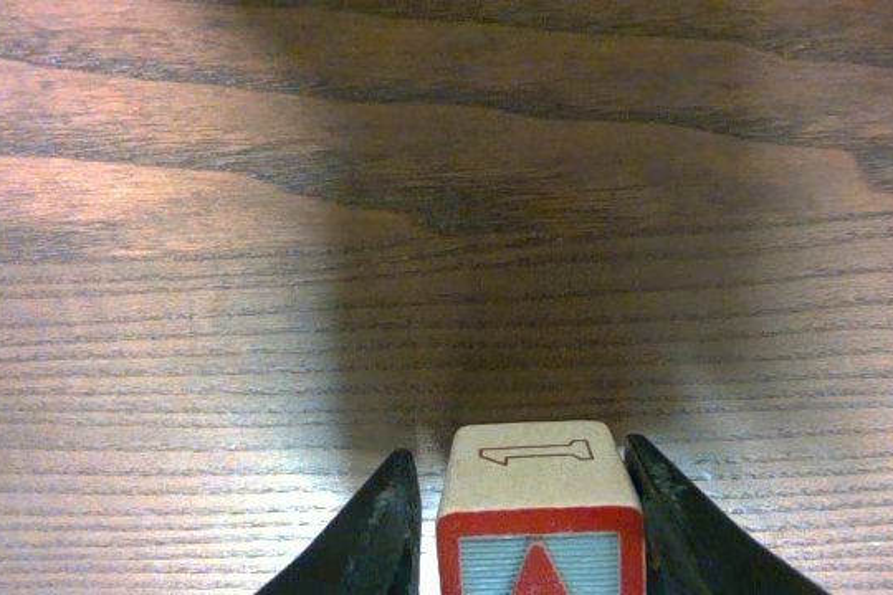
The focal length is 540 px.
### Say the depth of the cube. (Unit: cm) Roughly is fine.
7

